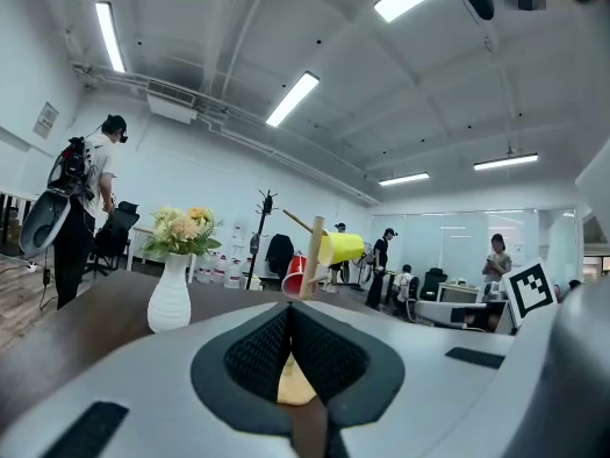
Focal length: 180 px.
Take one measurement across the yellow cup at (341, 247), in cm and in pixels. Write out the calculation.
Actual size ~ 5.7 cm
Endpoints: (340, 262), (343, 232)
Size in the image = sqrt((343 - 340)**2 + (262 - 232)**2) = 30 px
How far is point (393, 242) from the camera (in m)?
4.24
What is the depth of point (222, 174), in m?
3.33
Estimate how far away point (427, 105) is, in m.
2.25
